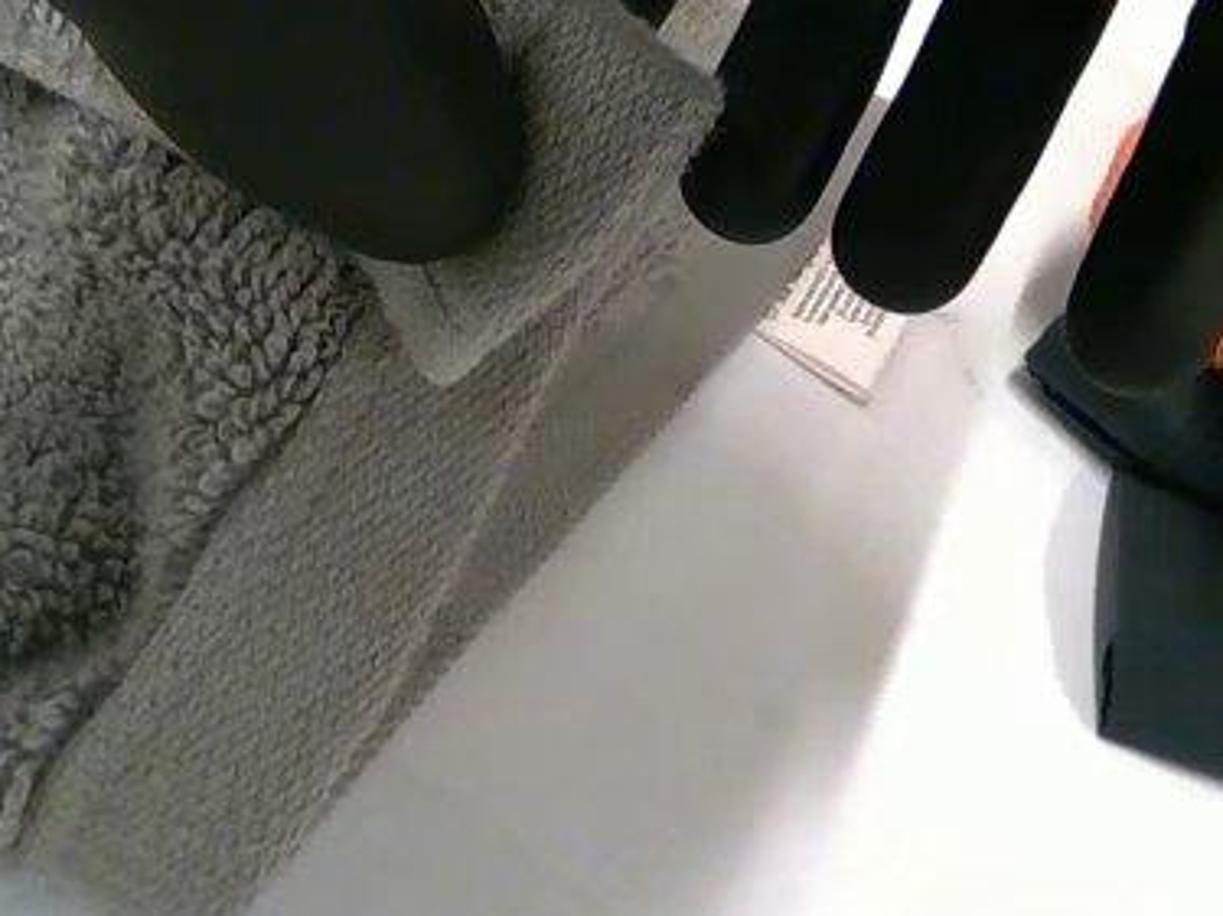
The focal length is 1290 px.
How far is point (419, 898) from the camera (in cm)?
14.8
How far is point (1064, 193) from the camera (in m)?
0.34
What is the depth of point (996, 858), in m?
0.19
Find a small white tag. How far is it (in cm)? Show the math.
Position in the image: (823, 324)
Opposite edges: (791, 288), (881, 363)
Apparent size = sqrt((881 - 791)^2 + (363 - 288)^2) = 117 px
True size: about 2.3 cm
Distance from the camera = focal length * true size / apparent size = 1290 * 2.3 / 117 = 25.4 cm
